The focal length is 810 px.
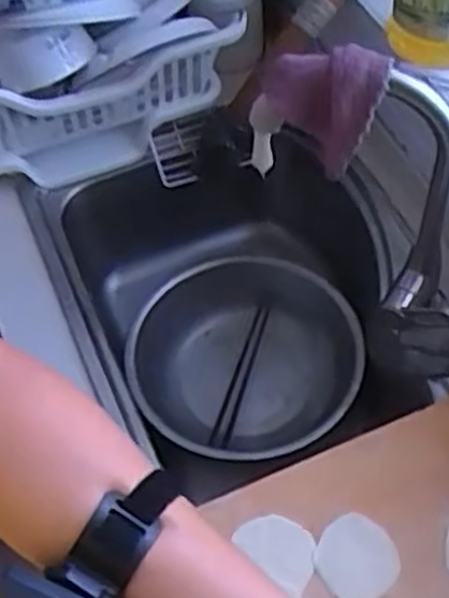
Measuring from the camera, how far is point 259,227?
4.141ft

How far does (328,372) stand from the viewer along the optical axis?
1118 millimetres

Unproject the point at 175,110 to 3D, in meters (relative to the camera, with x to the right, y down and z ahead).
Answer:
(-0.067, -0.260, 1.108)

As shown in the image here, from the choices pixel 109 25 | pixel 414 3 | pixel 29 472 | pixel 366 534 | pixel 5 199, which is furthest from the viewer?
pixel 5 199

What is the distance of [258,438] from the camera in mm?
1108

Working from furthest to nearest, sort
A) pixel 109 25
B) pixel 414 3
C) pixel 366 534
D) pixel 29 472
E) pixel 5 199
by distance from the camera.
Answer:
pixel 5 199, pixel 109 25, pixel 414 3, pixel 366 534, pixel 29 472

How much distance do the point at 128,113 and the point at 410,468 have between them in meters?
0.60

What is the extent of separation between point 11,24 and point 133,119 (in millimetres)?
220

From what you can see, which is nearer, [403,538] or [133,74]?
[403,538]

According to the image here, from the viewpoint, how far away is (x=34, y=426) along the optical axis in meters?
0.45

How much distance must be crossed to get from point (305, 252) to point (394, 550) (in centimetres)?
56.2

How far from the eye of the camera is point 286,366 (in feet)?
3.76

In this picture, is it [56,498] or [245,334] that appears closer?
[56,498]

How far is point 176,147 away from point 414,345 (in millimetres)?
455

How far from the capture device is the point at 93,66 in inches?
38.67

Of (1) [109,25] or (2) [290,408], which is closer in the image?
(1) [109,25]

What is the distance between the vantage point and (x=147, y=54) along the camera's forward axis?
982mm

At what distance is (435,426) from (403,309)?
0.13 metres

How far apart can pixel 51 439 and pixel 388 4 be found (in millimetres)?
802

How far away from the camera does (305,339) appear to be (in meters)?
1.14

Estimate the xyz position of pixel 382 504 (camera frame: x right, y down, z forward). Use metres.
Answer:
(0.158, 0.205, 0.807)

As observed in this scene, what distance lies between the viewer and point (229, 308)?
1.18 meters

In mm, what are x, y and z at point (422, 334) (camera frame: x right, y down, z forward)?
(219, 39, 888)
